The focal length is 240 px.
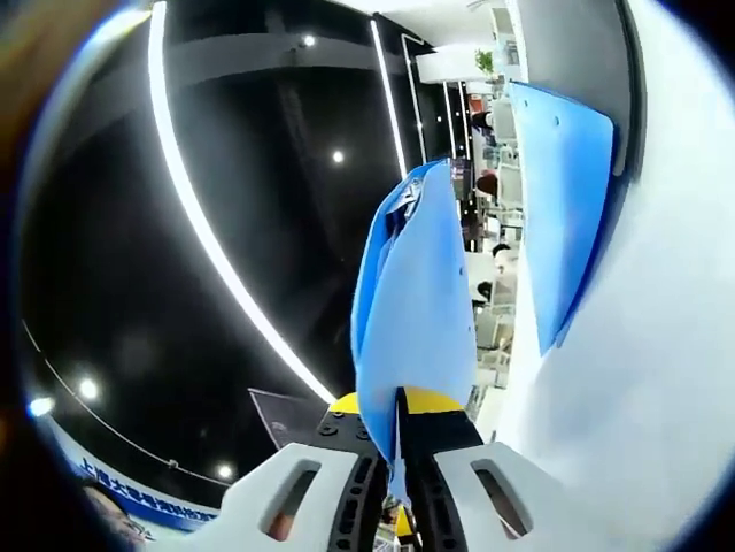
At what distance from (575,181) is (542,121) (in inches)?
3.46

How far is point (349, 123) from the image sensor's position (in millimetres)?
2865

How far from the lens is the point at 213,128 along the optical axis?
135.3cm

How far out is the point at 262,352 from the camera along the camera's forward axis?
7.363ft

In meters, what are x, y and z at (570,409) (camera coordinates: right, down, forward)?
(0.153, 0.113, 0.148)

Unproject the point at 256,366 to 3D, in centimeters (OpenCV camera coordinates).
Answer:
(-145.9, 91.7, 217.5)

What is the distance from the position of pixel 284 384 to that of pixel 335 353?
0.952 meters

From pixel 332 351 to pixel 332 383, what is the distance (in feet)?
1.711

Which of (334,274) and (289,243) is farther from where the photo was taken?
(334,274)

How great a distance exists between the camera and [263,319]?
1822mm

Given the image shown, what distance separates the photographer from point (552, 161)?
0.186m

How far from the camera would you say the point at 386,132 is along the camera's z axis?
360.5cm

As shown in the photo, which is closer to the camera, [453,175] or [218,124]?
[218,124]

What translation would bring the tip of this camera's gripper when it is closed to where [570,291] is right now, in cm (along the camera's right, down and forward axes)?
(17.1, -4.3, 7.7)

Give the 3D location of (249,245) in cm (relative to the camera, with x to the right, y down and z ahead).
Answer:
(-137.0, -32.7, 200.8)

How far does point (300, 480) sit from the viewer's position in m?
0.045

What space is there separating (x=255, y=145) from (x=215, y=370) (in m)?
2.202

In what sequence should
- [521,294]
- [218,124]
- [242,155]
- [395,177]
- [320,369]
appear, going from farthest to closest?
[395,177] > [320,369] > [242,155] > [218,124] > [521,294]

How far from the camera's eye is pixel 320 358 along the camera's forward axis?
3.025 m

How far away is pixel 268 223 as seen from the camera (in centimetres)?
216.1

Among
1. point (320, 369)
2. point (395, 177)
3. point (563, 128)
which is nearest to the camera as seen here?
point (563, 128)

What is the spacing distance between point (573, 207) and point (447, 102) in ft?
21.210

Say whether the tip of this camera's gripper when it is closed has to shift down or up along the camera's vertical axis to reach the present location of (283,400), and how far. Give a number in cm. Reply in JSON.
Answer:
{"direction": "down", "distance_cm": 37.5}

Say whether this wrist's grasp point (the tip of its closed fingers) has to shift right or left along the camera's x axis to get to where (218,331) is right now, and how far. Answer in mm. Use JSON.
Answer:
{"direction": "left", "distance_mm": 1648}

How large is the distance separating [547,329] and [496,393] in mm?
1851

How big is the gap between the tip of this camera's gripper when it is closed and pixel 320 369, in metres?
3.282

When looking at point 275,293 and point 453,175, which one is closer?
point 275,293
